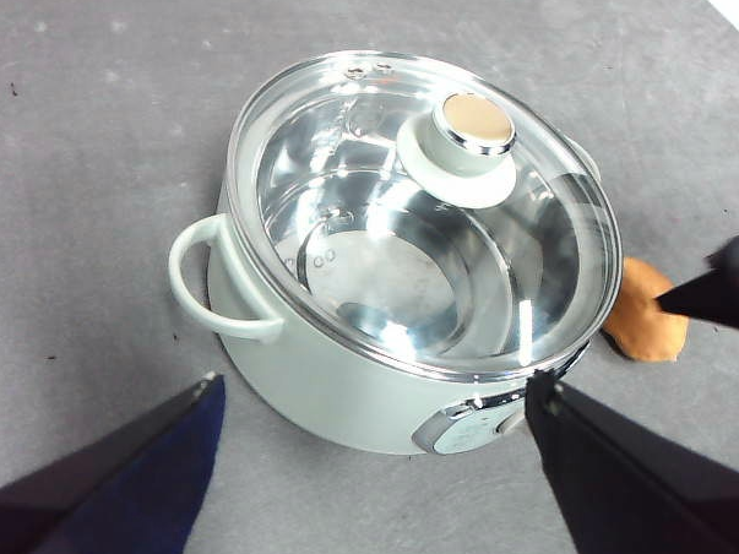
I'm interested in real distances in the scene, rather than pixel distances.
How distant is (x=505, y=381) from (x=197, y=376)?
0.682ft

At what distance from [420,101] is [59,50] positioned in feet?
1.124

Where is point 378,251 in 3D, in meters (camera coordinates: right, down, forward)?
(0.007, -0.020, 0.449)

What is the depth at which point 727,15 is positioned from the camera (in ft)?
3.227

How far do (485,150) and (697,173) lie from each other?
51.9 cm

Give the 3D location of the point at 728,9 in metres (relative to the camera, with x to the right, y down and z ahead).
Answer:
(0.641, -0.479, 0.984)

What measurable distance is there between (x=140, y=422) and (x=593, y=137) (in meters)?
0.652

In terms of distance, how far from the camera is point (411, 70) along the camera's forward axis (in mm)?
378

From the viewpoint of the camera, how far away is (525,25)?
749 millimetres

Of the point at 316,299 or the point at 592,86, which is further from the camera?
the point at 592,86

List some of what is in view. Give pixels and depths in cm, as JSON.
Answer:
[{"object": "pot", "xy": [294, 363], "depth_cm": 29.3}, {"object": "lid", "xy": [344, 228], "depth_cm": 43.8}, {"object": "potato", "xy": [645, 314], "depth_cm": 44.6}]

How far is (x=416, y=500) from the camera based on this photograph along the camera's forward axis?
1.205 ft

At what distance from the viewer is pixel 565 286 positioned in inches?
13.81

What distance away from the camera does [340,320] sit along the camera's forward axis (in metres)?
0.263

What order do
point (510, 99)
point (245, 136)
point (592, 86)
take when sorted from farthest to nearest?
1. point (592, 86)
2. point (510, 99)
3. point (245, 136)

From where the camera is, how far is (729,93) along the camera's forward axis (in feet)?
2.626

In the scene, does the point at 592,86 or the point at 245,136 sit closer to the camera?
the point at 245,136

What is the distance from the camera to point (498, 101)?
15.42 inches
